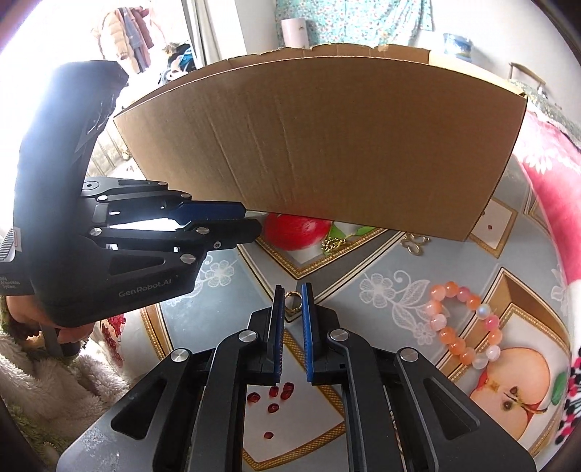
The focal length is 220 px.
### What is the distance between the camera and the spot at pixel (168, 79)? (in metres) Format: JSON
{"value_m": 1.203}

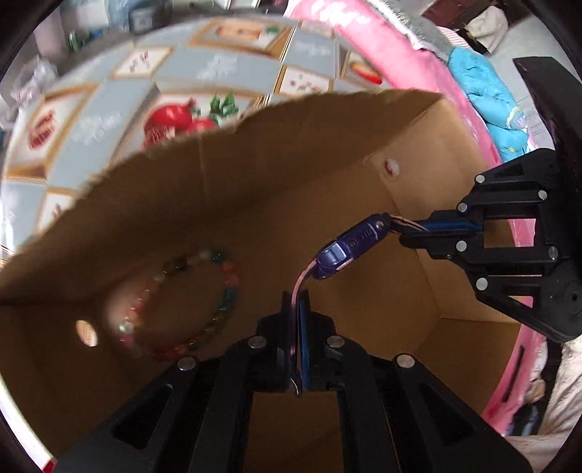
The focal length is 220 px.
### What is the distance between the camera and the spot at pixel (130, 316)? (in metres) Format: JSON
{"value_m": 0.125}

